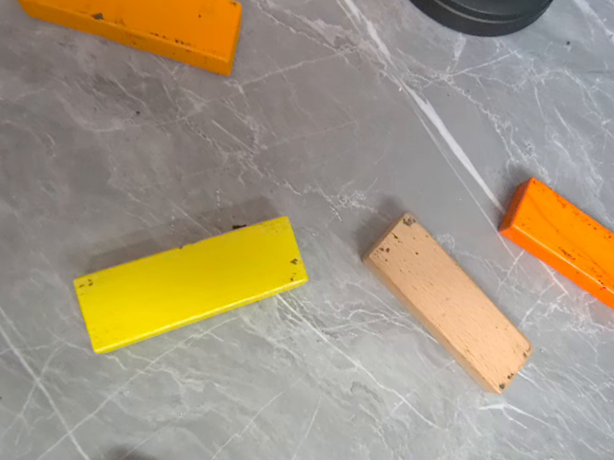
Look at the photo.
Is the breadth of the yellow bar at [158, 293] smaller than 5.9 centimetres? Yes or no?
Yes.
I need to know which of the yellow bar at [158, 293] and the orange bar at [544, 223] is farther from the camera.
the orange bar
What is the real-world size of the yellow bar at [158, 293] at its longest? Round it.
9 centimetres, roughly.
